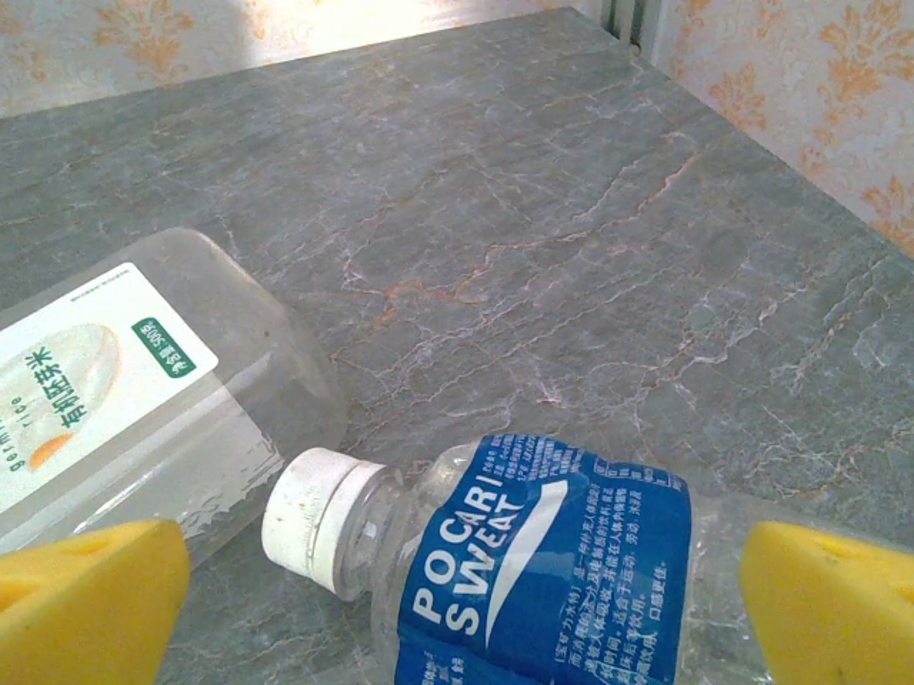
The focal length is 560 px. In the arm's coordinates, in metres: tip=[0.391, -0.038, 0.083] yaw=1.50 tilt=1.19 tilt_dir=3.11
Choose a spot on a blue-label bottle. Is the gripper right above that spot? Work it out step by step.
Blue-label bottle: at (543, 571)
Where the gripper would land: (470, 570)
Gap right in the picture: about 0.013 m
Gap up in the picture: about 0.000 m
Picture right, in the arm's axes = (cos(yaw), sin(yaw)) = (cos(1.50), sin(1.50)) = (0.071, 0.997)
Picture up, in the arm's axes = (-sin(yaw), cos(yaw)) = (-0.997, 0.071)
Move = gap right * picture right + gap up * picture up = 0.013 * (0.071, 0.997) + 0.000 * (-0.997, 0.071) = (0.001, 0.013) m
Target = tip + move = (0.391, -0.038) + (0.001, 0.013) = (0.392, -0.025) m
Length of the move = sqrt(0.001^2 + 0.013^2) = 0.013 m
Lined up (within 0.02 m)? 0.013 < 0.02, so yes
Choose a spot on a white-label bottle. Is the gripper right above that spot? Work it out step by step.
White-label bottle: at (100, 378)
Where the gripper would land: (470, 570)
Gap right in the picture: about -0.097 m
Gap up in the picture: about 0.052 m
Picture right, in the arm's axes = (cos(yaw), sin(yaw)) = (cos(1.50), sin(1.50)) = (0.071, 0.997)
Picture up, in the arm's axes = (-sin(yaw), cos(yaw)) = (-0.997, 0.071)
Move = gap right * picture right + gap up * picture up = -0.097 * (0.071, 0.997) + 0.052 * (-0.997, 0.071) = (-0.059, -0.093) m
Target = tip + move = (0.391, -0.038) + (-0.059, -0.093) = (0.332, -0.131) m
Length of the move = sqrt((-0.059)^2 + (-0.093)^2) = 0.110 m
Lined up (within 0.02 m)? 0.110 >= 0.02, so no
